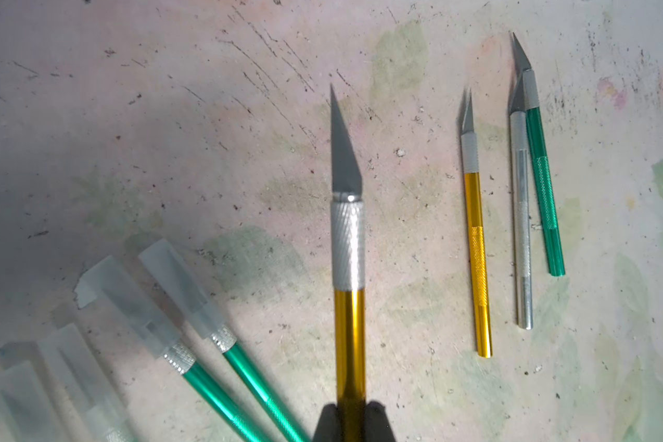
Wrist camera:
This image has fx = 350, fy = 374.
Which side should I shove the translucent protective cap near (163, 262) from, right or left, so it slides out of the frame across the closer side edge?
right

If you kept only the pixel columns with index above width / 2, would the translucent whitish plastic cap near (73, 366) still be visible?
no

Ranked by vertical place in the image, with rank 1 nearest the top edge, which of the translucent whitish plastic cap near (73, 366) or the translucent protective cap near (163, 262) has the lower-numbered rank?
the translucent protective cap

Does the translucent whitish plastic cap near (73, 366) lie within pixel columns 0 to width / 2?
yes

